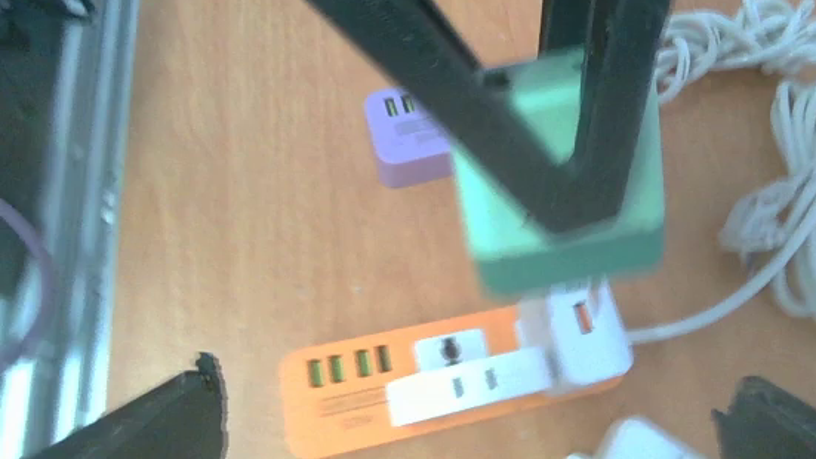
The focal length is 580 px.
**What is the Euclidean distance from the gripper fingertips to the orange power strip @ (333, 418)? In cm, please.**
Around 18.5 centimetres.

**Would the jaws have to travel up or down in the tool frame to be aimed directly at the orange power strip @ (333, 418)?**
Down.

